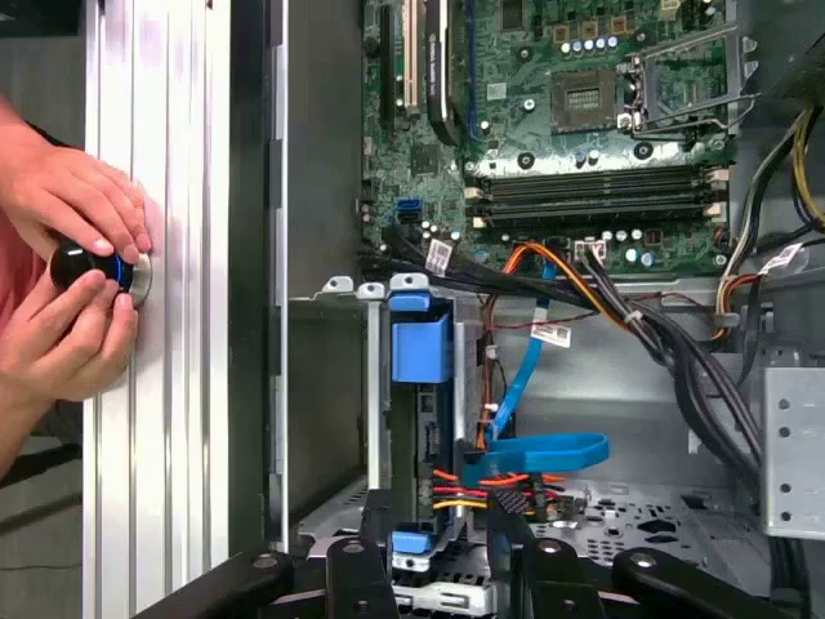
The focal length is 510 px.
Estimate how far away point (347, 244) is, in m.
0.356
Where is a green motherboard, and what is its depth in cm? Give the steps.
Pixel: (543, 168)
Edges: (365, 137), (732, 137)
Apparent span = 732 - 365 = 367 px
True span: about 24.1 cm
Distance from the camera = focal length * true span / apparent span = 510 * 24.1 / 367 = 33.5 cm
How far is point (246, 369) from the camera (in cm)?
22.0
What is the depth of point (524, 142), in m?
0.347
